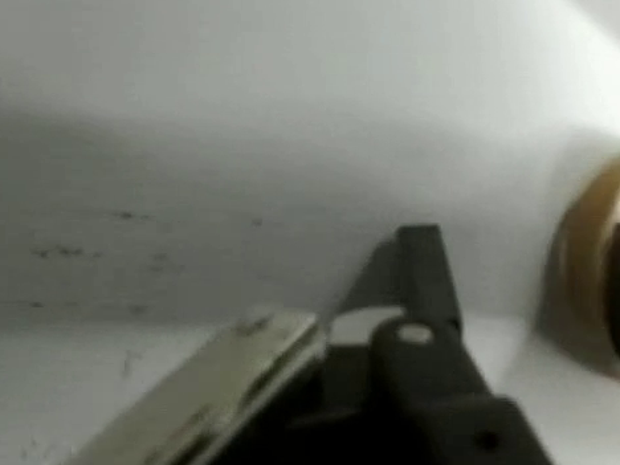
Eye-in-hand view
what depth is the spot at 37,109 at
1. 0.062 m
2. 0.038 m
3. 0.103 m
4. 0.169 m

4

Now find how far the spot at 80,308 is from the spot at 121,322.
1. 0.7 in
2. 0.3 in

2

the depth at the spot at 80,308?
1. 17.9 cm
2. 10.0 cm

1

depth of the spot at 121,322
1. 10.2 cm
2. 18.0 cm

2

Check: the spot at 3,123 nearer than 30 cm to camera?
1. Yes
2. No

1

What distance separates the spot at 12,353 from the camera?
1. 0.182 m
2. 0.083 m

1

